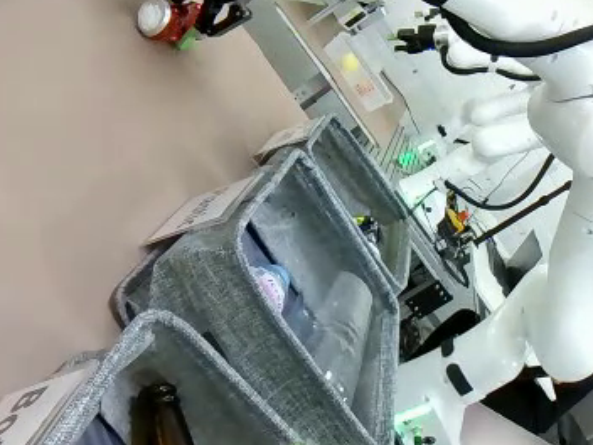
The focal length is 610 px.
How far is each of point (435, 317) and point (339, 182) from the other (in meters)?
1.117

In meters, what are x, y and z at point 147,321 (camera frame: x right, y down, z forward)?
(-0.088, 0.056, 0.346)

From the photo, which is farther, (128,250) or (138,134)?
(138,134)

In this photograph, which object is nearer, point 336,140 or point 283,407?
point 283,407

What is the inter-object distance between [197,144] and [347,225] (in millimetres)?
196

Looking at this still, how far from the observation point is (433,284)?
76.49 inches

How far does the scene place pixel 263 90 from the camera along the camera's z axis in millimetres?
986

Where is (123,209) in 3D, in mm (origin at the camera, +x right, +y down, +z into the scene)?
(-151, -13, 518)

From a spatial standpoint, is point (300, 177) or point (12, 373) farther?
point (300, 177)

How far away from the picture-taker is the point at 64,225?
448 mm

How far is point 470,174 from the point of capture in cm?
201.1

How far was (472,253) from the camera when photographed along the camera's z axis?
2202mm

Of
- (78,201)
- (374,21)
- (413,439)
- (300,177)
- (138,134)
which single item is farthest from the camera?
(374,21)

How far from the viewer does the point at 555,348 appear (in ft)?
2.645

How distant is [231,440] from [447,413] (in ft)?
2.133

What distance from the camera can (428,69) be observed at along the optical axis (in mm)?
2866

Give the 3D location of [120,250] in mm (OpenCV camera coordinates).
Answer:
(-145, 21, 487)

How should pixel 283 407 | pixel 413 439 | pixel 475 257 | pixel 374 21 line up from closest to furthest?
pixel 283 407 → pixel 413 439 → pixel 475 257 → pixel 374 21

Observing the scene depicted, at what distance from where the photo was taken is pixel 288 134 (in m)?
0.817

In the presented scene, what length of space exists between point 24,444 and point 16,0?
0.457 metres

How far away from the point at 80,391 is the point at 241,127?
0.593m

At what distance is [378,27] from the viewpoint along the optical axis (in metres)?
2.868

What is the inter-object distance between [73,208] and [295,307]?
0.920ft
